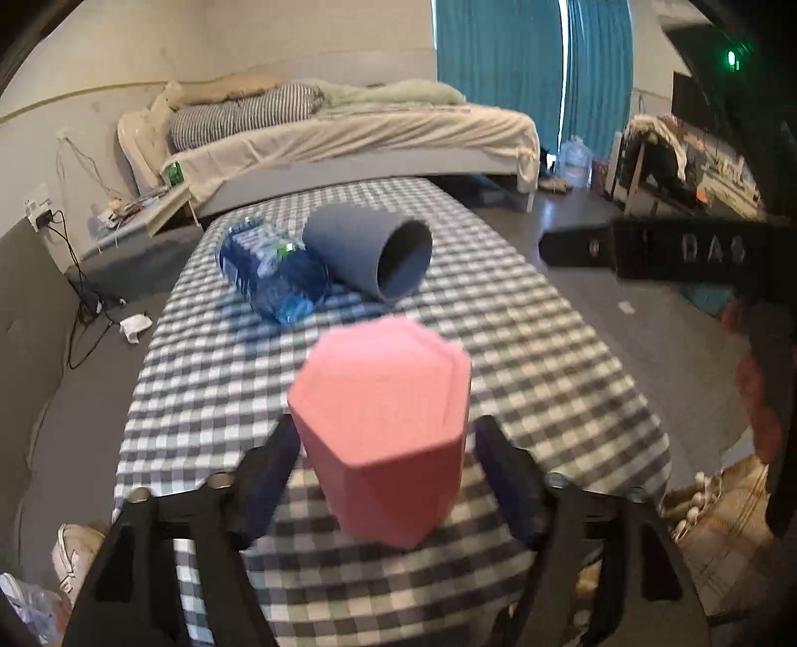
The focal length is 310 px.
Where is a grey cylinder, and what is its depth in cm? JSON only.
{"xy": [372, 250], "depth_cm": 21.2}
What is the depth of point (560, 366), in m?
0.197
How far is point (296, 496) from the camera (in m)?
0.146
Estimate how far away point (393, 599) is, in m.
0.106
